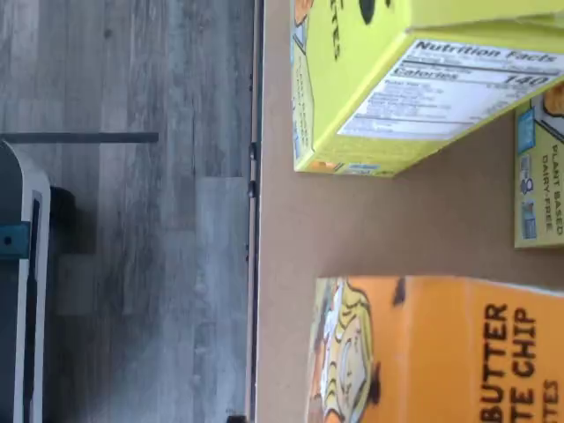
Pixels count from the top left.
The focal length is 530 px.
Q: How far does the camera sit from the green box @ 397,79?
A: About 135 mm.
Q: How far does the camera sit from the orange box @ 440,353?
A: About 103 mm.
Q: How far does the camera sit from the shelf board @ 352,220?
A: About 256 mm.
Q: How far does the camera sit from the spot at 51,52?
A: About 983 mm.
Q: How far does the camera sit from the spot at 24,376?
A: About 631 mm.
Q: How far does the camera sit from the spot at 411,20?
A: About 110 mm.
